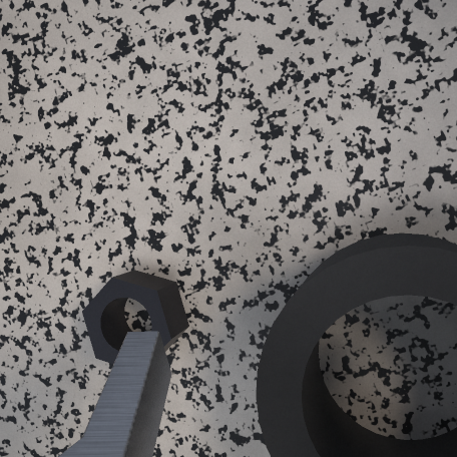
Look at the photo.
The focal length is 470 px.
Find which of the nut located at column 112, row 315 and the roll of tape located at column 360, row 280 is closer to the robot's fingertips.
roll of tape

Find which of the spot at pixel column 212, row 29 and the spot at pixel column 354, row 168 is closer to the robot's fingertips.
spot at pixel column 354, row 168

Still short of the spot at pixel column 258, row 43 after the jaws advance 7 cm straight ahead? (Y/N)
Y

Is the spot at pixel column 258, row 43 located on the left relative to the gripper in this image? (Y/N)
Y

